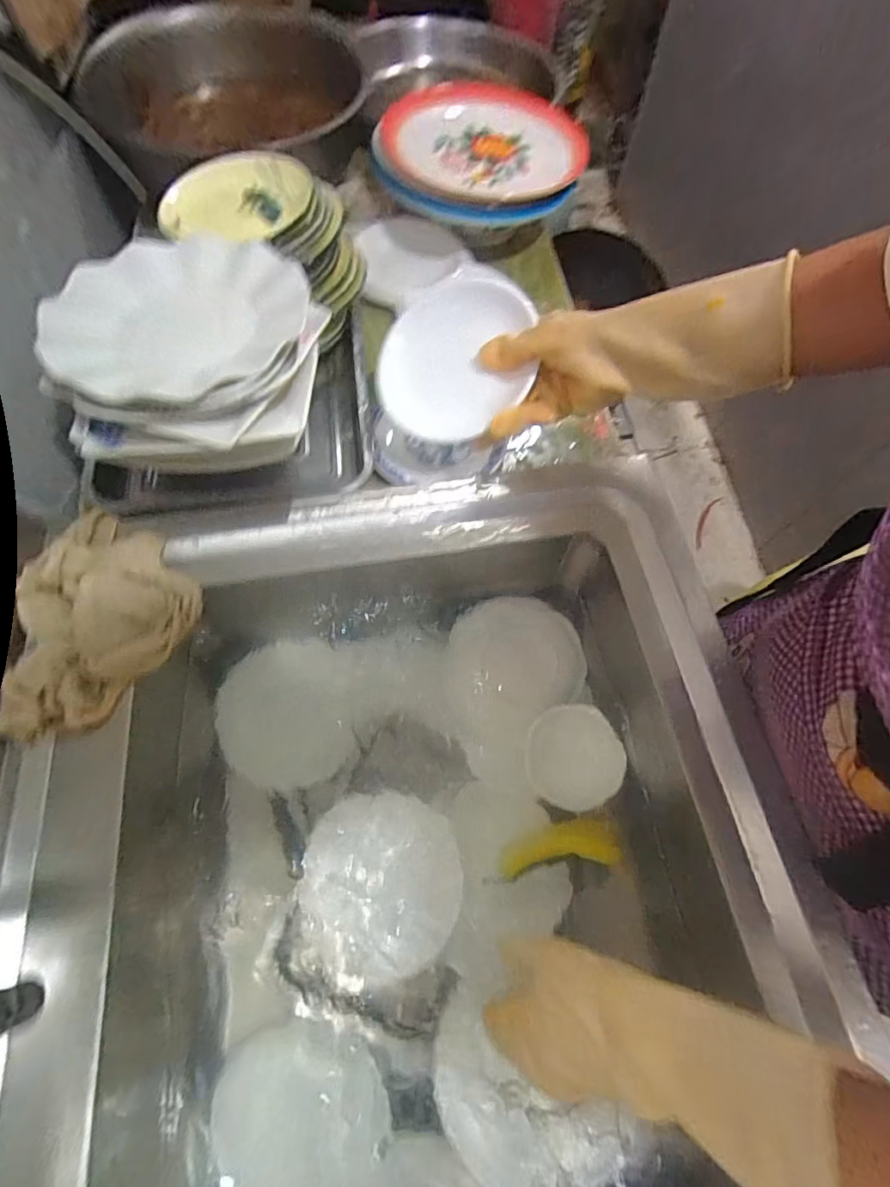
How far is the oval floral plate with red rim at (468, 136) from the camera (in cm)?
68.3
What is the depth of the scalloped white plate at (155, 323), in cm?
44.5
